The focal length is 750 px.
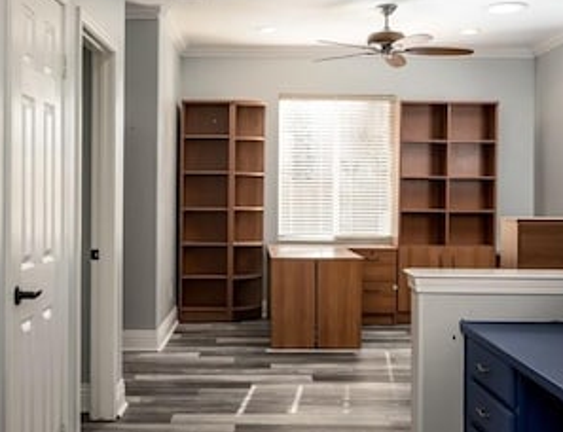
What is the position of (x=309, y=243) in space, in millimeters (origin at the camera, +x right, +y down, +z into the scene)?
(309, 287, 7872)

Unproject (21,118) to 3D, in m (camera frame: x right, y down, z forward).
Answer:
(-0.89, -0.34, 2.65)

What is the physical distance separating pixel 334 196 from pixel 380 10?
2412 millimetres

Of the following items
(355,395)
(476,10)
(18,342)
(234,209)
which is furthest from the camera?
(234,209)

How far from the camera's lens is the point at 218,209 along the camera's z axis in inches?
297

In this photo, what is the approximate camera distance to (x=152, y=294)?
611 centimetres

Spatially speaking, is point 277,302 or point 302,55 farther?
point 302,55

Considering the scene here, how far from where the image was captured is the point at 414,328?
10.6 feet

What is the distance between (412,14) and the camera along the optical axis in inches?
242

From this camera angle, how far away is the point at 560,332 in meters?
2.81

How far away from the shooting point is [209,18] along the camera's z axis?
21.3 ft

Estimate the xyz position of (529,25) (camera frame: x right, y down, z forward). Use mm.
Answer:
(2224, -1705, 6543)

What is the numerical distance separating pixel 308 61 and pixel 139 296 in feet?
10.5

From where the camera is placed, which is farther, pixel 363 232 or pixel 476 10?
pixel 363 232

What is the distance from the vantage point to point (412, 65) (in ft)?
25.5

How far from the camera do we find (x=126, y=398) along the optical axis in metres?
4.76

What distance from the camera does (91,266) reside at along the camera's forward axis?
4.37 meters

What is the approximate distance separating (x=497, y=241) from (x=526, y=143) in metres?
1.11

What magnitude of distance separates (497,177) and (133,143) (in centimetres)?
377

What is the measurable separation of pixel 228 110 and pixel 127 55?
1589 millimetres

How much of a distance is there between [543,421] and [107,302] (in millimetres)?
2694

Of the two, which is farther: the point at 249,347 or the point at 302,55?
the point at 302,55

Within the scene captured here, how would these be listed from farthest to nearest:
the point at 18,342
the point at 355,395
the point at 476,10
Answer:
the point at 476,10, the point at 355,395, the point at 18,342
